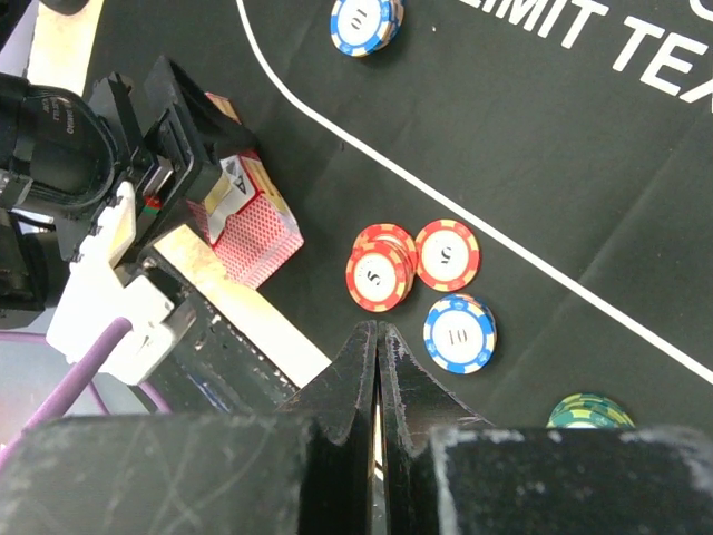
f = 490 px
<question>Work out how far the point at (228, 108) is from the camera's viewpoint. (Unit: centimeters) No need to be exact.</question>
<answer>35 centimeters.</answer>
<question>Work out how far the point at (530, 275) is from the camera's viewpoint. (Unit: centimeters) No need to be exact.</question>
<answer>24 centimeters.</answer>
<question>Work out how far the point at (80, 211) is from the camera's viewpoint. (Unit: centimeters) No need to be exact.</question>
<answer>24 centimeters.</answer>
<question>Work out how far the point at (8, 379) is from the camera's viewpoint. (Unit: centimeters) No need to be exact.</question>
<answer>59 centimeters.</answer>
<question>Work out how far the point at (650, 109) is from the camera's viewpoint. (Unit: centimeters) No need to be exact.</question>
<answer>21 centimeters.</answer>
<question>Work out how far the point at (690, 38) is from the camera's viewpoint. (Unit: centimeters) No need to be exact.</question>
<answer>20 centimeters.</answer>
